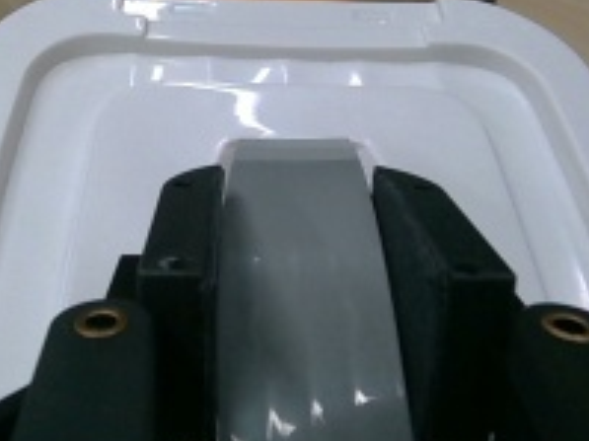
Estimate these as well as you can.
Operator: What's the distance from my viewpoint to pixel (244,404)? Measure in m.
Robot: Roughly 0.075 m.
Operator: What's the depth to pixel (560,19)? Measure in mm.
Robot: Roughly 473 mm.
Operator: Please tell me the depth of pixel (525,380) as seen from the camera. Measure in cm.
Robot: Depth: 6.5 cm.
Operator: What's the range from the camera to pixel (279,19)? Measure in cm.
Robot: Depth: 19.3 cm.
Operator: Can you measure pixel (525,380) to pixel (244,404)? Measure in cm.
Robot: roughly 3.0 cm
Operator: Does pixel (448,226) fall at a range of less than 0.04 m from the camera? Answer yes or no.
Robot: no
